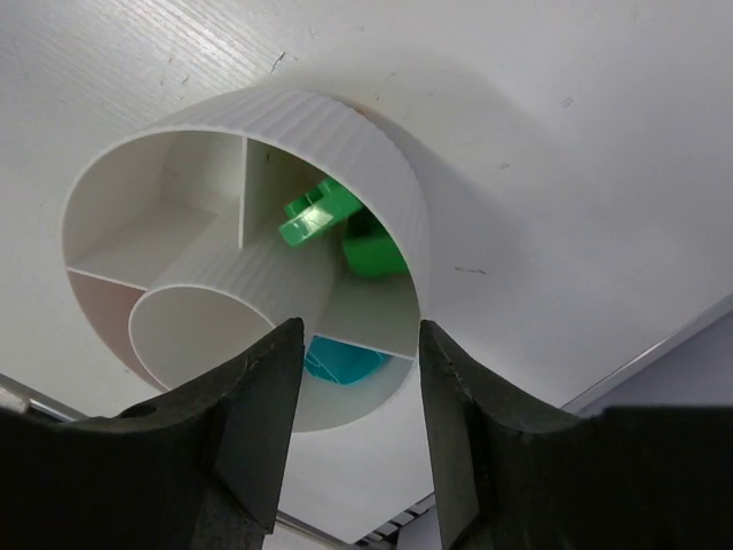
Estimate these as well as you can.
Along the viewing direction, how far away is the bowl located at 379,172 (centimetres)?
16.7 cm
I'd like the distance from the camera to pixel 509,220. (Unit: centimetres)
24.1 cm
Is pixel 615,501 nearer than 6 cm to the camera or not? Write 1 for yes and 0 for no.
1
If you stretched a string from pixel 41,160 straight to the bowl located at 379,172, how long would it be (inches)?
8.9 in
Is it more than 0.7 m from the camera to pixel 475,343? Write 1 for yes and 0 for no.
0
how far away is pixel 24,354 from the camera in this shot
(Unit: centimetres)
37.3 cm
